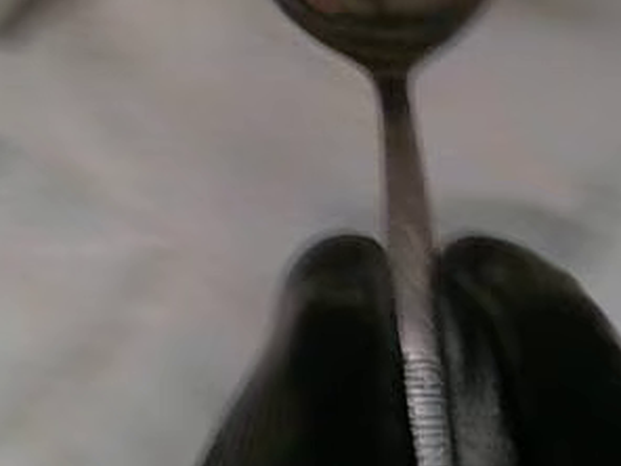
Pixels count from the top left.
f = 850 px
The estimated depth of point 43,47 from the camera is 76.8 cm.
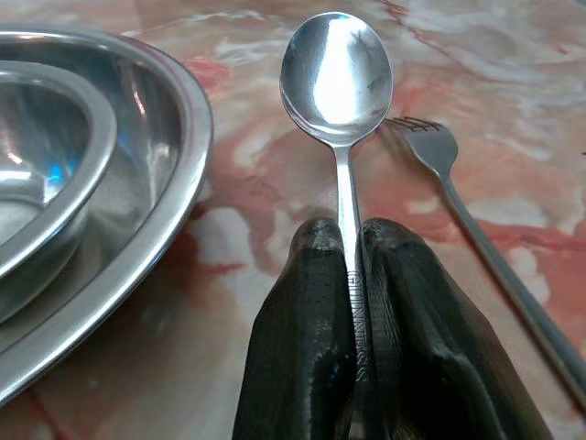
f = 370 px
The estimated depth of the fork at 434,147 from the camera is 17.4 cm.
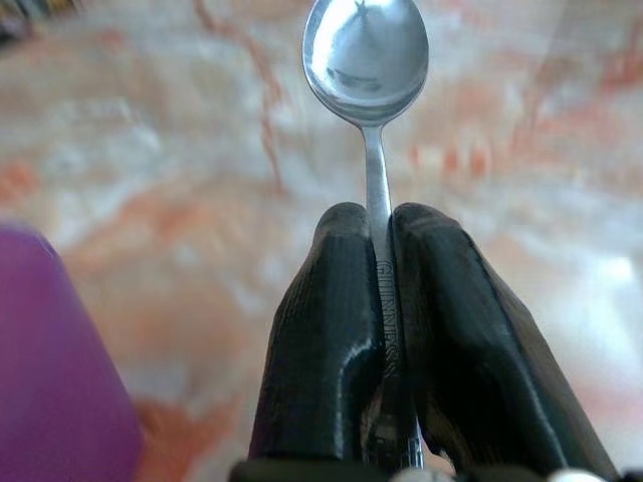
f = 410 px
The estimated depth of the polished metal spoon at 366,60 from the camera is 12.6 cm.
